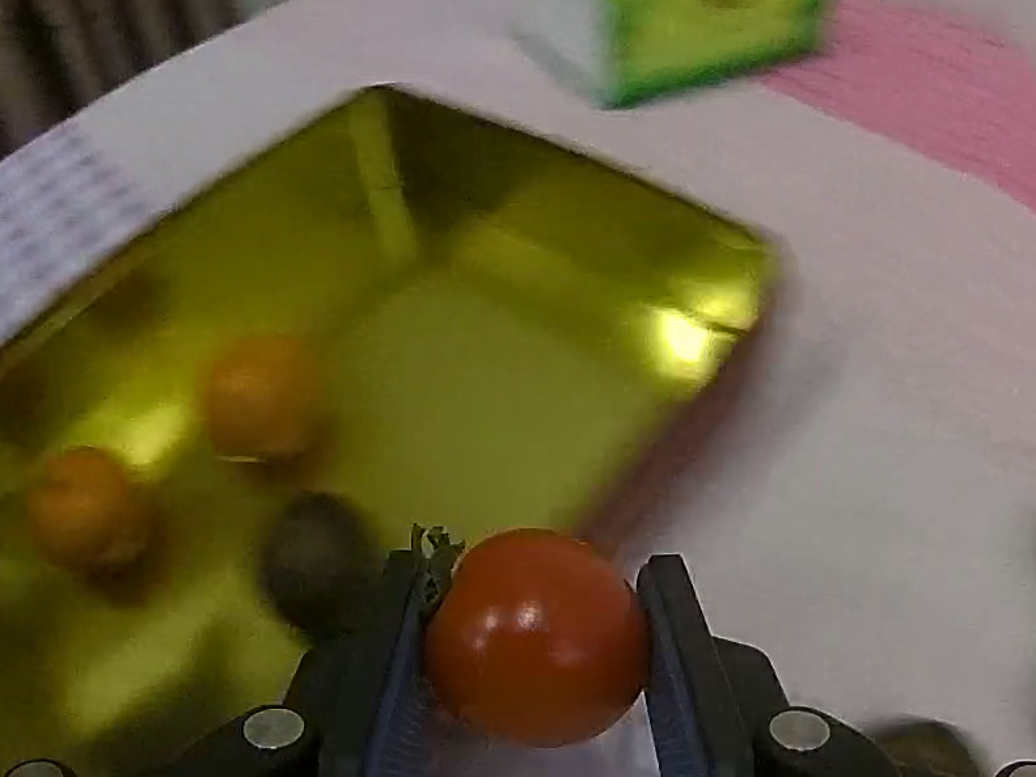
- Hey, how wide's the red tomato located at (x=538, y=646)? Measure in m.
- 0.029 metres
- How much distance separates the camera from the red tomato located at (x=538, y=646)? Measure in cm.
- 9.7 centimetres
